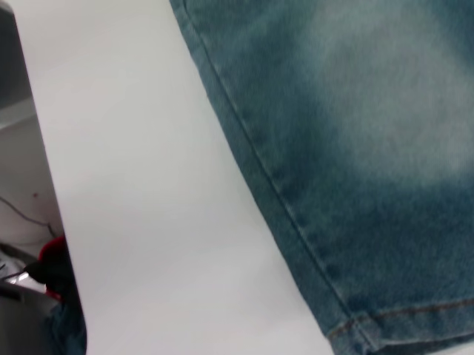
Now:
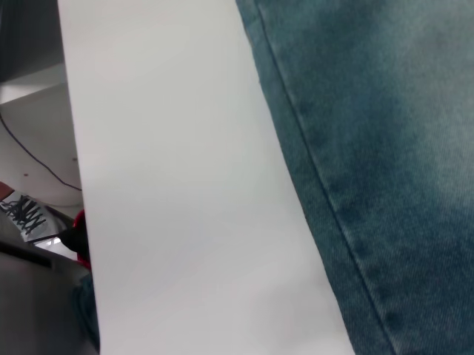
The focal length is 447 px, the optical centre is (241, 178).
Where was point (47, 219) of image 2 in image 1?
[6, 262]
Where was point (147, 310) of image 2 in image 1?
[127, 294]
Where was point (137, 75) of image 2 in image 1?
[100, 99]
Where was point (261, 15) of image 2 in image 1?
[203, 42]
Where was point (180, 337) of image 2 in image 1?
[159, 311]
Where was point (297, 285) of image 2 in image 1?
[252, 255]
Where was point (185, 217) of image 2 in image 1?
[154, 213]
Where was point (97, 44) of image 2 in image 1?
[61, 76]
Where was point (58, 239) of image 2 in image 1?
[25, 275]
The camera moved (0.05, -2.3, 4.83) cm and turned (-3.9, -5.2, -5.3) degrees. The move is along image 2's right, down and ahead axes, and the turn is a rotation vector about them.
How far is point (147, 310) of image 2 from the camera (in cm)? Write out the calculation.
Match in image 1: (127, 294)
Lens distortion: small
Without the rotation = (127, 294) rotated by (3.9, 5.2, 5.3) degrees = (162, 251)
Disparity in y = 251 - 310 = -59 px
Pixels from centre = 251 - 178 = 73 px
Depth = (focal length * move down - pixels from centre * move ahead) / disparity = (447 * (-2.3) - 73 * 4.83) / (-59) = (-1028.1 - 352.59) / (-59) = -1380.69 / (-59) = 23.4 cm
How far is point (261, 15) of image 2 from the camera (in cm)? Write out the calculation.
Match in image 1: (203, 42)
Lens distortion: small
Without the rotation = (203, 42) rotated by (3.9, 5.2, 5.3) degrees = (258, 7)
Disparity in y = 7 - 15 = -8 px, too small to triangulate
Depth ≈ 28.9 cm
